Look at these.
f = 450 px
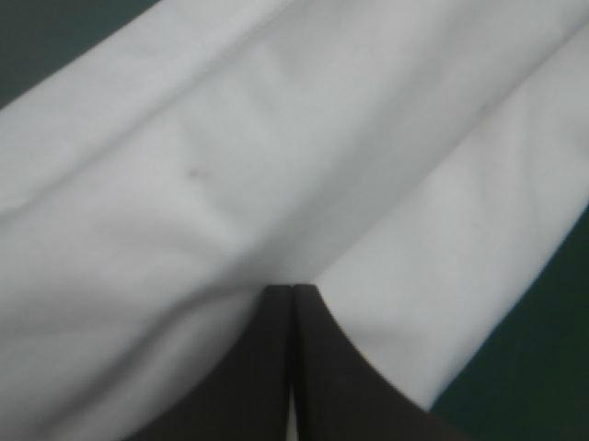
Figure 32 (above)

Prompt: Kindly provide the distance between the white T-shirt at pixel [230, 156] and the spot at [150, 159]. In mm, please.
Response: 20 millimetres

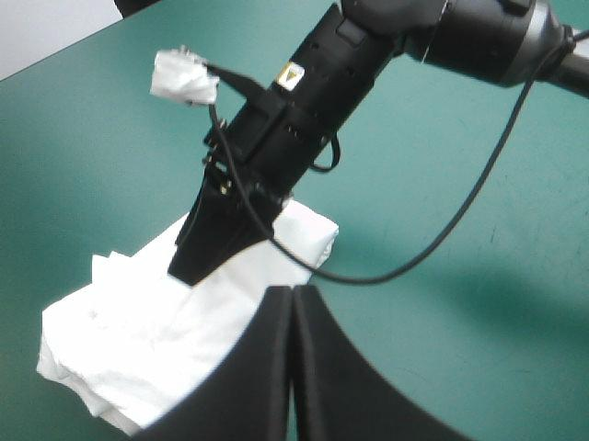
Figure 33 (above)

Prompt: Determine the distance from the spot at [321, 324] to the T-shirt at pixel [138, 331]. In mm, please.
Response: 360 millimetres

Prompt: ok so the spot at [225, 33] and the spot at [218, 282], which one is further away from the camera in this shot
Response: the spot at [225, 33]

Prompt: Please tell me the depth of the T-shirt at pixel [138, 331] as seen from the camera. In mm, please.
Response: 411 millimetres

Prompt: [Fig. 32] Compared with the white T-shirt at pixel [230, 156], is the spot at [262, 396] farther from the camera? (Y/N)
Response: N

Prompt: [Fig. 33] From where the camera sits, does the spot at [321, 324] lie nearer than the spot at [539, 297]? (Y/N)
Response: Y

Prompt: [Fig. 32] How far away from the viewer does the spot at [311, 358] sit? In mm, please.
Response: 82 millimetres

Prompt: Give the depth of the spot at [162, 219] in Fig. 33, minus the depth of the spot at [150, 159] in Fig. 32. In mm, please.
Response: 370 millimetres

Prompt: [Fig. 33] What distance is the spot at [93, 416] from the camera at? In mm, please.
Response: 395 millimetres

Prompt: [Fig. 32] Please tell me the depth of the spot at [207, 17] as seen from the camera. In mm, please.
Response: 124 millimetres

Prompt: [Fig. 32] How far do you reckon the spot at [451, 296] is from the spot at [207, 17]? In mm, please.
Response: 109 millimetres

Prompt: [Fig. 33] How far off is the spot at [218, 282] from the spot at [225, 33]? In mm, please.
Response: 340 millimetres

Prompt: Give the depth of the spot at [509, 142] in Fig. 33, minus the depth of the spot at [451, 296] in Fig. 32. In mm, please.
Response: 383 millimetres

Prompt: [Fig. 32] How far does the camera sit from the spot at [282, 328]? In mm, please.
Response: 92 millimetres

